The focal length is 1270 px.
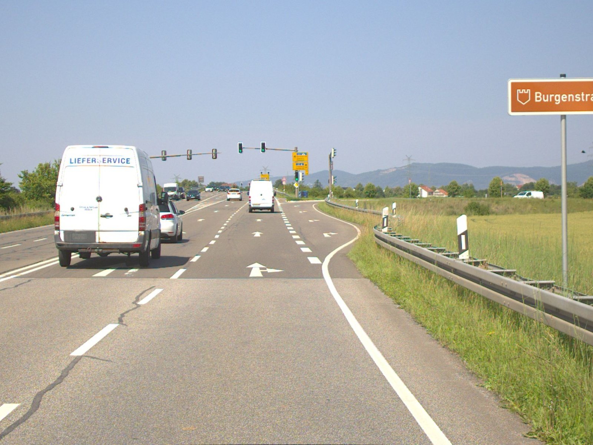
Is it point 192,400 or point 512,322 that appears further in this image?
point 512,322

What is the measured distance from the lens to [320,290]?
69.6 feet

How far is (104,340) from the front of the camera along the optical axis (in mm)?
13752

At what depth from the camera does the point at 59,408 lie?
929 cm

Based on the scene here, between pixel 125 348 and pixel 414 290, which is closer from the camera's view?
pixel 125 348

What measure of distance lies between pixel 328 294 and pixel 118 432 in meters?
12.0

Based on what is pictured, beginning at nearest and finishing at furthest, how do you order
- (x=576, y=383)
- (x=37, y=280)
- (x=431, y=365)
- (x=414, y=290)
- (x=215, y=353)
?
1. (x=576, y=383)
2. (x=431, y=365)
3. (x=215, y=353)
4. (x=414, y=290)
5. (x=37, y=280)

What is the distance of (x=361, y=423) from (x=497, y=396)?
5.84ft

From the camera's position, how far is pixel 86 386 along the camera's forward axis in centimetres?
1050

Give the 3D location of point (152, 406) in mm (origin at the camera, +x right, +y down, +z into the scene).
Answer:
(-1085, 1371, 9527)

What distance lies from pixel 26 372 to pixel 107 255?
626 inches

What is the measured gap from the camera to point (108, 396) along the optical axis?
996cm

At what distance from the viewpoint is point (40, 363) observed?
38.7ft

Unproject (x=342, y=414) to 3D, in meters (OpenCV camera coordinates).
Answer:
(0.33, 1.38, 9.19)

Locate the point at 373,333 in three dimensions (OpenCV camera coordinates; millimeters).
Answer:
(901, 1279, 14817)

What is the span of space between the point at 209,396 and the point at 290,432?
1628mm

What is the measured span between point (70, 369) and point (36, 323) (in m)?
4.09

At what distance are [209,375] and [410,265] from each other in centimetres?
1316

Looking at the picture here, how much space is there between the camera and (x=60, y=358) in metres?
12.3

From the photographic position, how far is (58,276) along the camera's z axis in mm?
24727

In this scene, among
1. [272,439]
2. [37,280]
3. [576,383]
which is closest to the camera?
[272,439]

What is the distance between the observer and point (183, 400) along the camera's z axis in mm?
9758

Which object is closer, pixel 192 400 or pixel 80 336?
pixel 192 400
